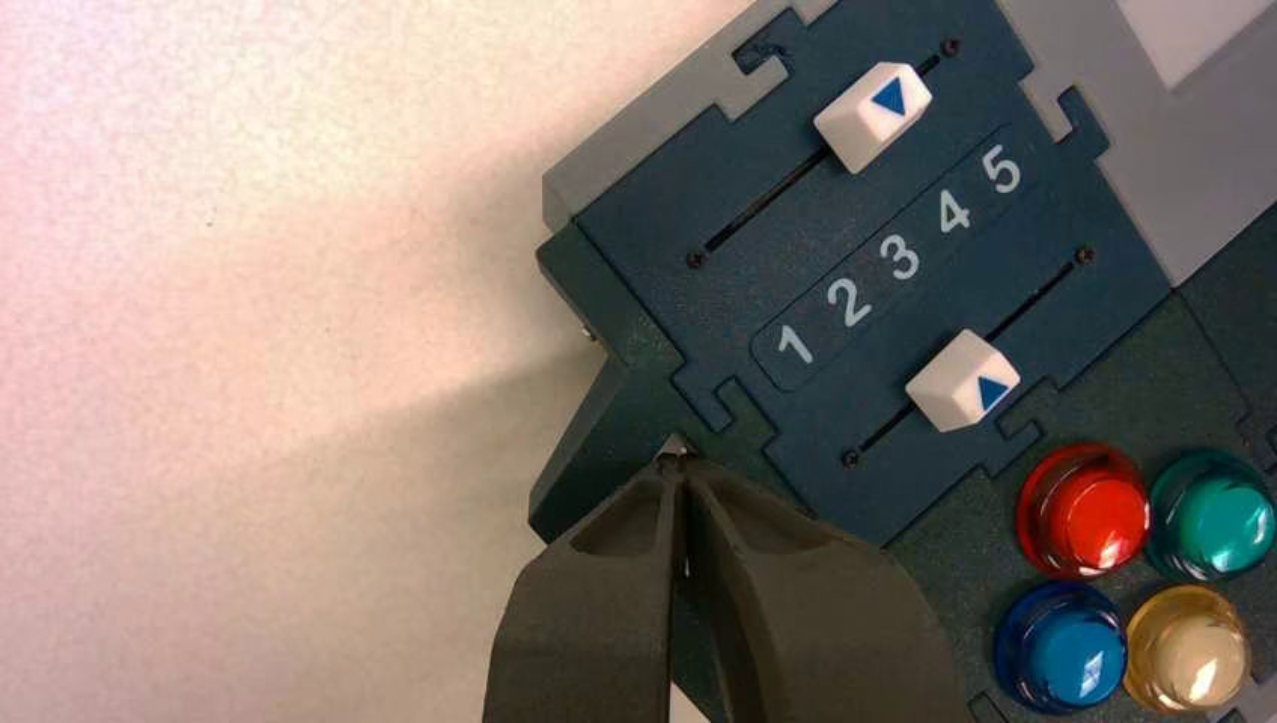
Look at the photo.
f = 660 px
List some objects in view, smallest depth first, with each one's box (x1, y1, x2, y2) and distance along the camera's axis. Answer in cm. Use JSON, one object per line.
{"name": "red push button", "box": [1016, 443, 1151, 578], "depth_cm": 14.3}
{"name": "blue push button", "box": [994, 581, 1126, 714], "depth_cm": 14.7}
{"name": "green push button", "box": [1149, 450, 1277, 580], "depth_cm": 14.8}
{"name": "yellow push button", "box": [1123, 586, 1250, 712], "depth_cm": 15.2}

